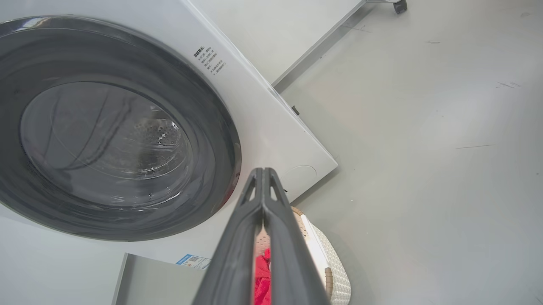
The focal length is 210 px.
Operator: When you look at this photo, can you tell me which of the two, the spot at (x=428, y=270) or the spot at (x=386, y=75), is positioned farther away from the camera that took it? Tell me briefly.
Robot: Probably the spot at (x=386, y=75).
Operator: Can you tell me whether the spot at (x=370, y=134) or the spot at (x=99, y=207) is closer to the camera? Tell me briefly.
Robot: That would be the spot at (x=99, y=207).
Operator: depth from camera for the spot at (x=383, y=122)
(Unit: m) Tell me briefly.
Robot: 0.597 m.
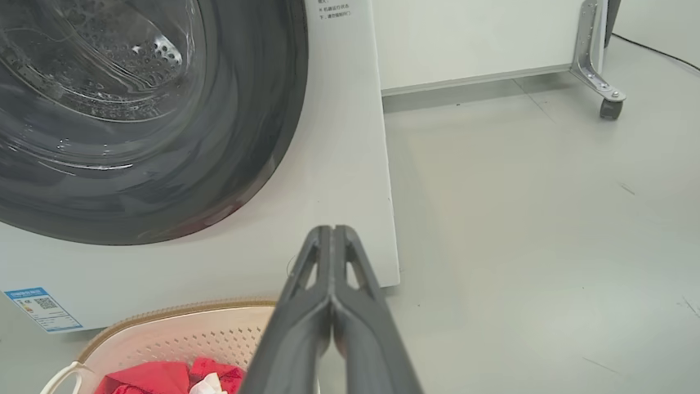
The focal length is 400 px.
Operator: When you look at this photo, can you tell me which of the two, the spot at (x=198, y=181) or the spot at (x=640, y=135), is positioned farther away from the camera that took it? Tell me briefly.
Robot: Probably the spot at (x=640, y=135).
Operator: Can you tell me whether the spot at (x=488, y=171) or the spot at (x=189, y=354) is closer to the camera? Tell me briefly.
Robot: That would be the spot at (x=189, y=354).
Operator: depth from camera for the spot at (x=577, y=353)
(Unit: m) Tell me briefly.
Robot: 0.516 m.
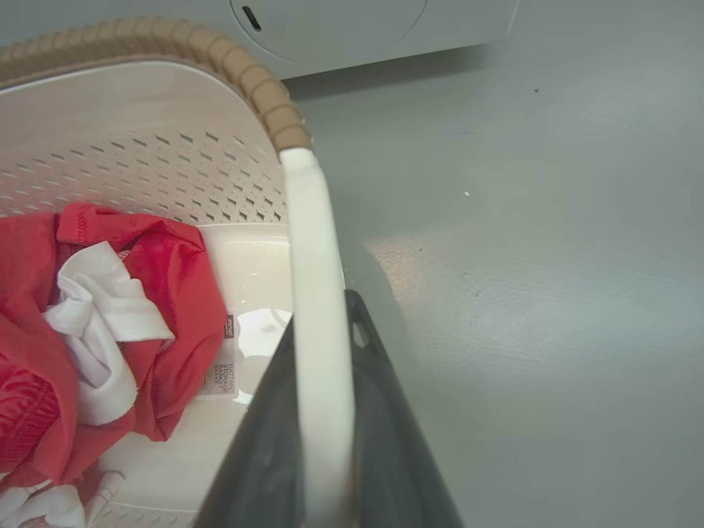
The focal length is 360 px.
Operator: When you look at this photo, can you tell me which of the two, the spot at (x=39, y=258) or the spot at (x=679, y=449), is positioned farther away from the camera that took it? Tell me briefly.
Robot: Probably the spot at (x=679, y=449).
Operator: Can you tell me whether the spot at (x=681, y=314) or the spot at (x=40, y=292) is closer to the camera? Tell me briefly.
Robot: That would be the spot at (x=40, y=292).
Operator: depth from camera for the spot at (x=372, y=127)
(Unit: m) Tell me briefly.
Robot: 0.323 m.
